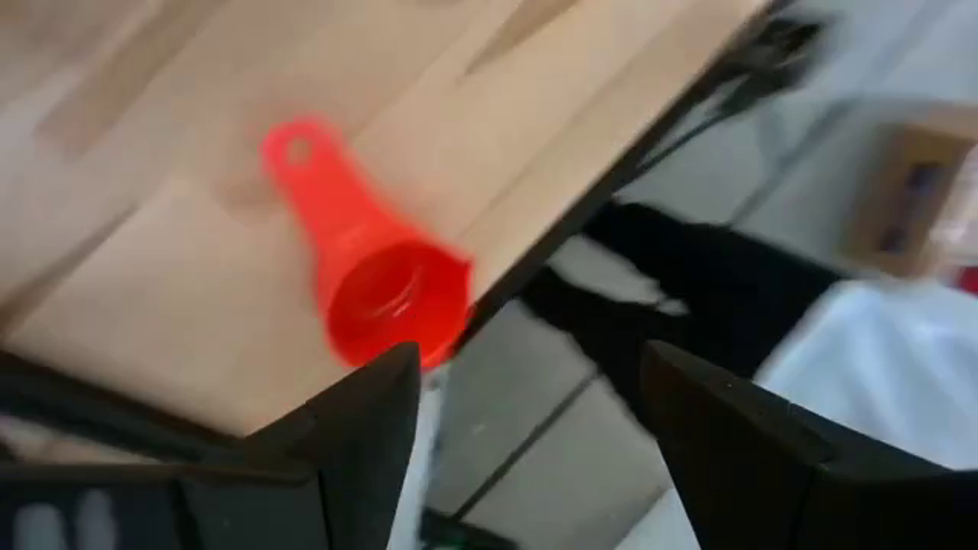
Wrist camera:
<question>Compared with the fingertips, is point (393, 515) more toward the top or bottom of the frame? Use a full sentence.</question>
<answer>Point (393, 515) is nearer the bottom of the frame than the fingertips.</answer>
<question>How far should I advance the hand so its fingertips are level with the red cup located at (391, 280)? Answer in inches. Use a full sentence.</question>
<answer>Along where the gripper points, the separation between its tips and the red cup located at (391, 280) is 6.9 inches.</answer>
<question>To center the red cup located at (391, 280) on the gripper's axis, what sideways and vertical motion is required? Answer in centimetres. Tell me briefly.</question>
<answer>Go 6.9 centimetres left and 4.4 centimetres down.</answer>
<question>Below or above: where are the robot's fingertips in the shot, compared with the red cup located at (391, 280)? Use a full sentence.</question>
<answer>In the shot, the robot's fingertips are below the red cup located at (391, 280).</answer>
